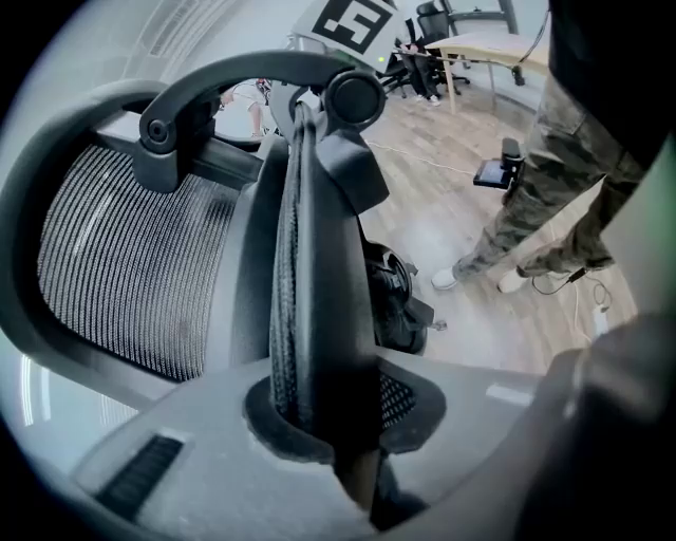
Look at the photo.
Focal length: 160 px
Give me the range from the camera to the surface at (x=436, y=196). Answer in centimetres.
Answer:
99.8 centimetres
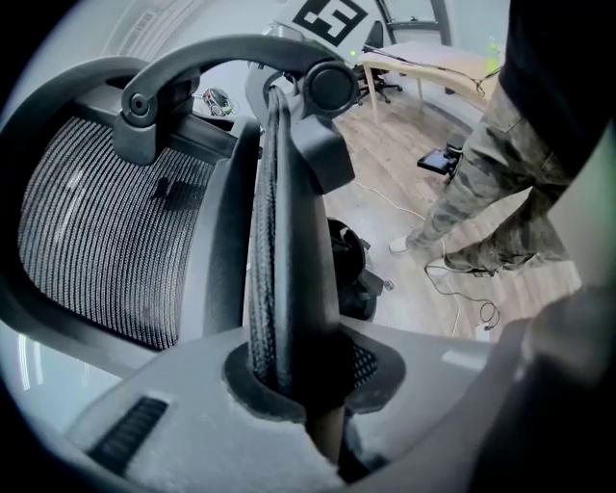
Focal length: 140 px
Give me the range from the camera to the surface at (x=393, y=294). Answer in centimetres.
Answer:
83.7 centimetres
